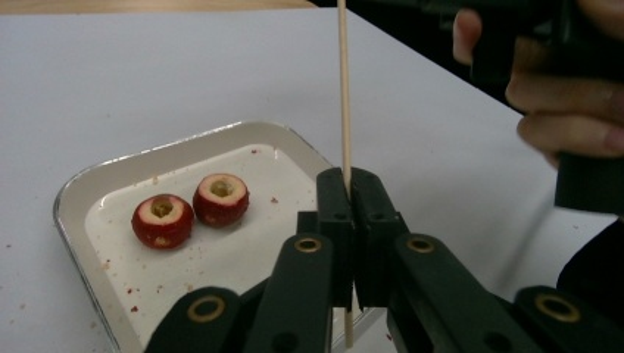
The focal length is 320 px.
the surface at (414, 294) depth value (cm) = 6.0
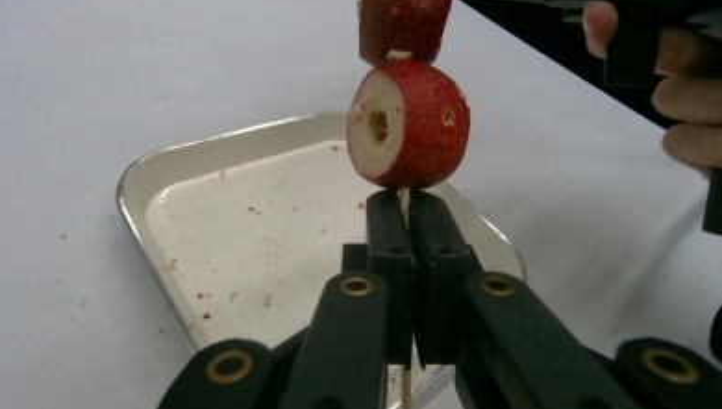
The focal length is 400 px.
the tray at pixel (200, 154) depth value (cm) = 19.9
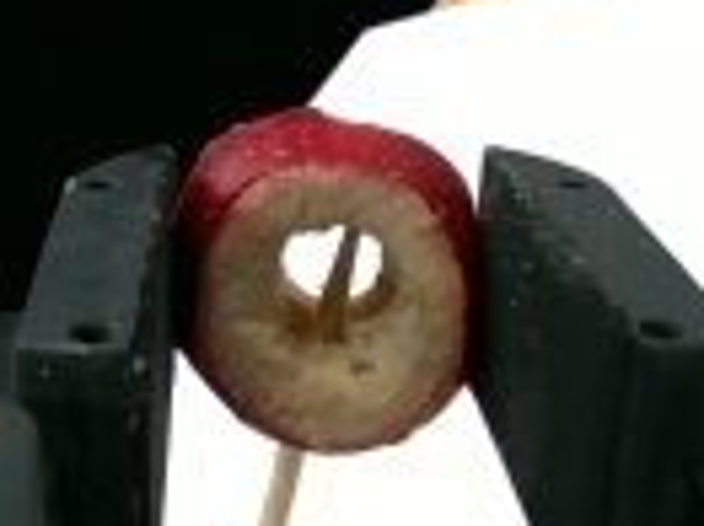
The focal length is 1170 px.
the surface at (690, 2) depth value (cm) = 42.7
